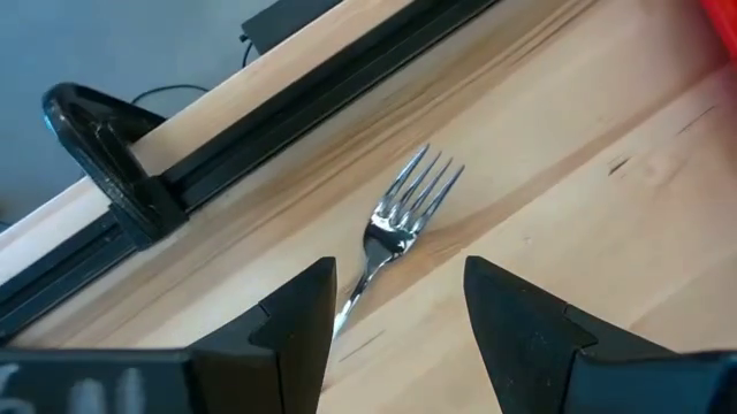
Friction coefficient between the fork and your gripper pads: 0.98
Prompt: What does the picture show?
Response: A shiny metal fork lies on a light wooden surface between the two dark jaws of your gripper.

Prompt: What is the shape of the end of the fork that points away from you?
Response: Slightly curved, with four narrow tines

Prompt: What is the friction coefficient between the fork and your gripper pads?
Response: 0.98

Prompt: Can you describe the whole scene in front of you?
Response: You are looking down at a pale wooden tabletop with a silver fork lying on it, and your black gripper jaws reach in from the bottom of the view. A black rail runs diagonally along the edge of the table, with a black clamp-like piece attached at the left. Beyond the edge is a grey area with a dark cable, and part of something red shows in the top right corner.

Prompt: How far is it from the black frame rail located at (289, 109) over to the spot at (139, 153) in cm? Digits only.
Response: 6.9

